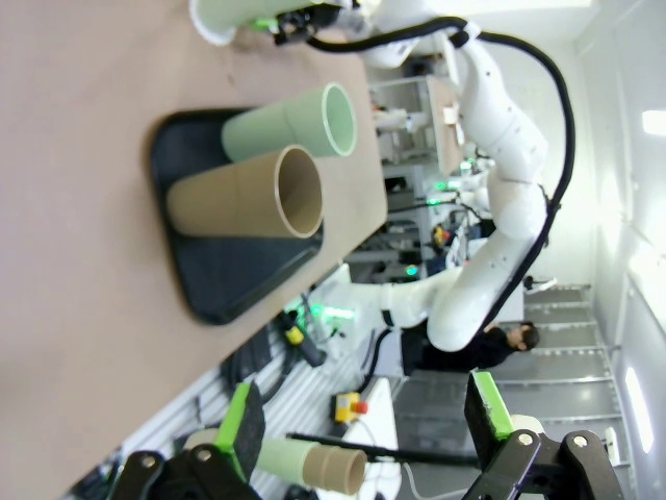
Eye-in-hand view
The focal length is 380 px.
how wide is the tan cup at x=266, y=195, more than 2.8 centimeters?
A) No
B) Yes
=> B) Yes
camera to the tan cup at x=266, y=195 distance pls
A) 13.6 centimeters
B) 9.0 centimeters
C) 20.7 centimeters
D) 31.4 centimeters
=> D) 31.4 centimeters
